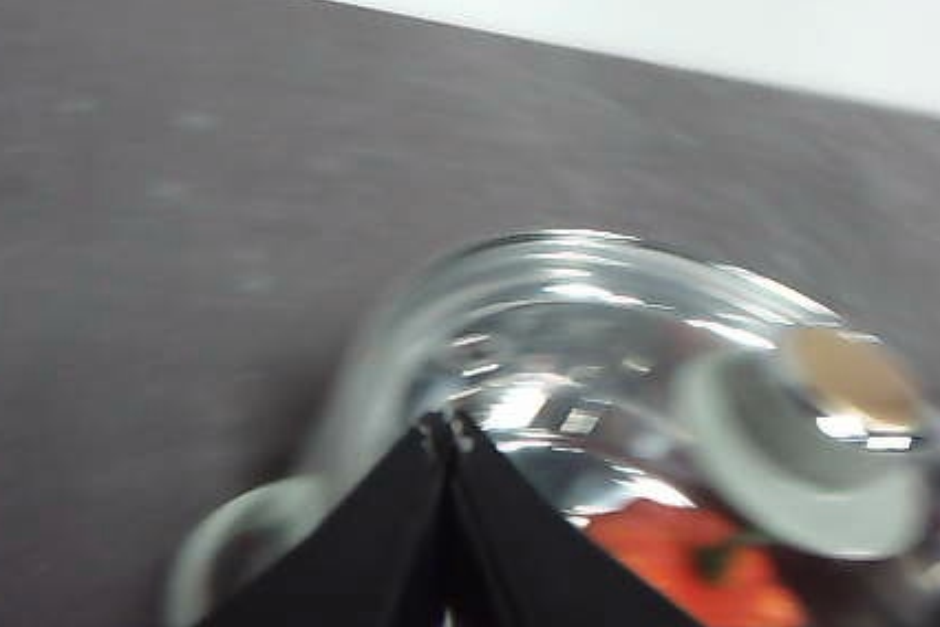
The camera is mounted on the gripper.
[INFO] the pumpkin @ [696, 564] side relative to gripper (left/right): right
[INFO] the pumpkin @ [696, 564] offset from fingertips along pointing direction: 142 millimeters
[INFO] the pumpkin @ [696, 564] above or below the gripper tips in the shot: below
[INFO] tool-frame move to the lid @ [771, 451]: 82 millimeters right / 66 millimeters down / 104 millimeters forward
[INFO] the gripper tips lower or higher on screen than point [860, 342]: lower
